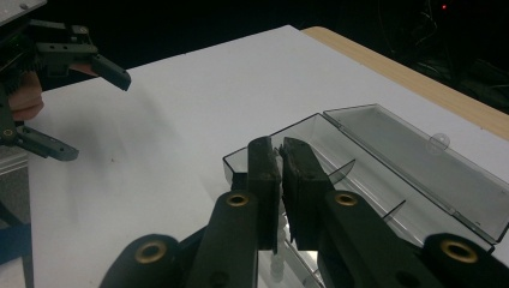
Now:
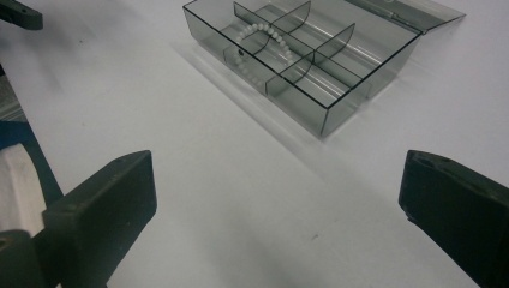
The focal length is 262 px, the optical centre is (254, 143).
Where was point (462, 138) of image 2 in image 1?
out of view
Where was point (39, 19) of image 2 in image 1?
[75, 154]
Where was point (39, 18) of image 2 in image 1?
[75, 153]
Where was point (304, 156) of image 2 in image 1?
out of view
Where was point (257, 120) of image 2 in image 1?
out of view
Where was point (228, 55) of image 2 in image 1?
hidden
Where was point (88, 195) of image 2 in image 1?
on the gripper
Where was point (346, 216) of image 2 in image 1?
out of view
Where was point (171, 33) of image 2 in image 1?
[204, 164]
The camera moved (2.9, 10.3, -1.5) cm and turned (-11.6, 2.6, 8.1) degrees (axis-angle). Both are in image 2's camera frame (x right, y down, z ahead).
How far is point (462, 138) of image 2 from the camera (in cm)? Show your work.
Same point in image 1: out of view, so can't triangulate
Depth by eye ~ 20.8 cm
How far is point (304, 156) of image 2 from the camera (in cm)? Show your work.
Same point in image 1: out of view, so can't triangulate
Depth by eye ~ 20.7 cm
